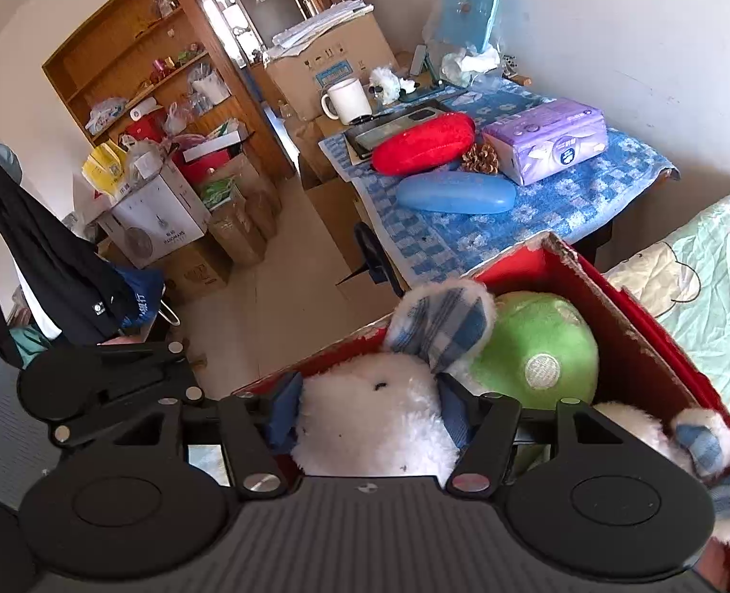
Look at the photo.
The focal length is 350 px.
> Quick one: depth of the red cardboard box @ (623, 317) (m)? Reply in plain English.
It's about 0.122 meters away.
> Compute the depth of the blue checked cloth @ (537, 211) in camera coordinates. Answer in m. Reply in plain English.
Depth: 0.367 meters.
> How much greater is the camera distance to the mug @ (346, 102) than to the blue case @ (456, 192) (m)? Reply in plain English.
0.332 meters.
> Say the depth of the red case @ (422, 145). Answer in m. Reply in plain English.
Looks like 0.457 meters.
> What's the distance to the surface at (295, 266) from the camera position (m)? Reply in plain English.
I'd say 1.674 meters.
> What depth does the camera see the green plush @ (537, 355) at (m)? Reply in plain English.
Its depth is about 0.131 meters.
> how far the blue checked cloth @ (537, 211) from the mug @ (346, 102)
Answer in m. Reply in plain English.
That's roughly 0.555 meters.
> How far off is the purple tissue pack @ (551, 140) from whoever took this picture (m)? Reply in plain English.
Roughly 0.359 meters.
